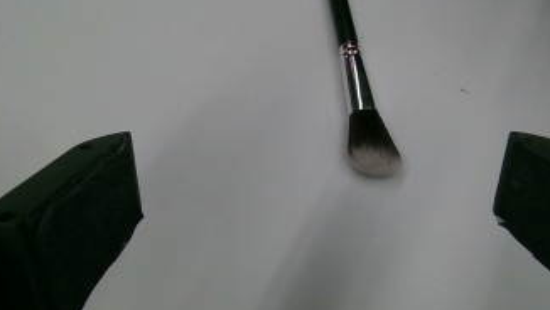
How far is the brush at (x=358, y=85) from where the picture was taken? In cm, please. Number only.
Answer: 19.2
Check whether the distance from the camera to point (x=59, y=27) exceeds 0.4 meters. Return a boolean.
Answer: false
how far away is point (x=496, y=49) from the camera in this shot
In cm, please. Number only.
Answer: 21.5
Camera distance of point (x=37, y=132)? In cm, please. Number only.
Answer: 19.2
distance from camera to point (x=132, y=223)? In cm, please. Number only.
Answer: 9.2
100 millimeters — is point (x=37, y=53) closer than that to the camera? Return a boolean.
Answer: false
